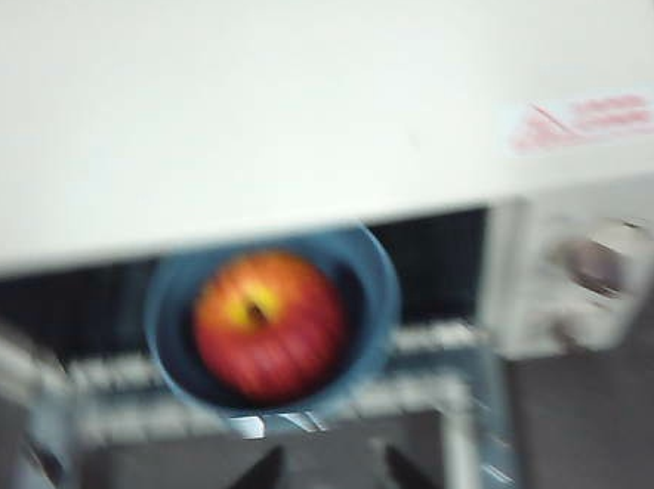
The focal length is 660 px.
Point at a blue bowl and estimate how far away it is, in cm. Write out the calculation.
Position in the image: (349, 254)
Edge pixels: (148, 345), (399, 311)
Span in the image = √((399 - 148)² + (345 - 311)²) = 253 px
Real span ≈ 11.9 cm
Depth = focal length × real span / span in the image = 660 × 11.9 / 253 = 31.0 cm
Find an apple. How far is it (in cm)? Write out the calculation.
Position in the image: (271, 331)
Edge pixels: (216, 272), (324, 380)
Span in the image = √((324 - 216)² + (380 - 272)²) = 153 px
Real span ≈ 7.3 cm
Depth = focal length × real span / span in the image = 660 × 7.3 / 153 = 31.5 cm
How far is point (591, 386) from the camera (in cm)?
41.2
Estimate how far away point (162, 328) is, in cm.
32.4
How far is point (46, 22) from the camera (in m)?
0.312
